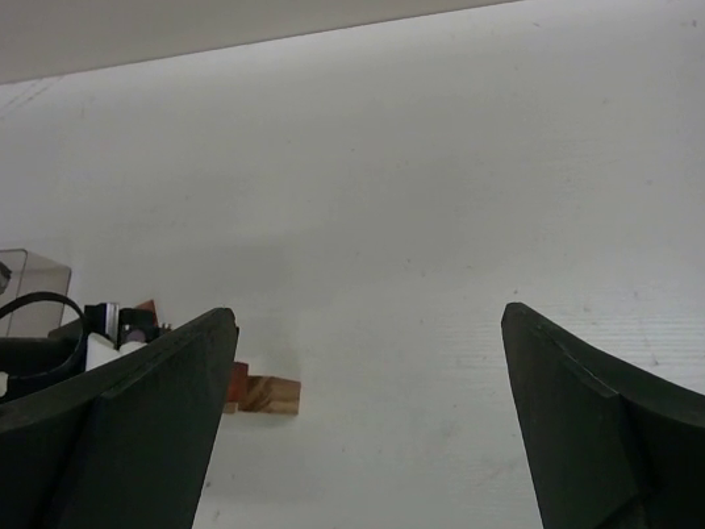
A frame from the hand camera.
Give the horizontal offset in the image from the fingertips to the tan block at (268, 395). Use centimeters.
8.9 cm left
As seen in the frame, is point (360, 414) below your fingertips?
yes
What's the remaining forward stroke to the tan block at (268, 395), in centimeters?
9.6 cm
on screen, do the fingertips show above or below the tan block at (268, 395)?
above
